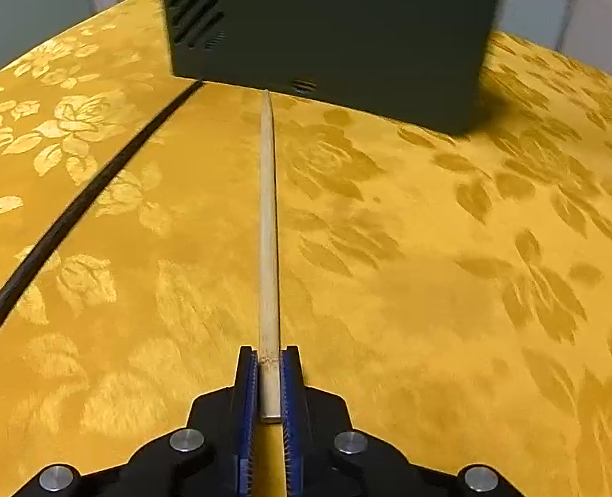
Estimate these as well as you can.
camera depth of the pale wooden chopstick seen at (x=266, y=221): 173mm.
point (x=123, y=234) distance from the pale wooden chopstick seen at (x=266, y=221): 61mm.
point (x=69, y=245) or point (x=543, y=494) nearer camera: Point (x=543, y=494).
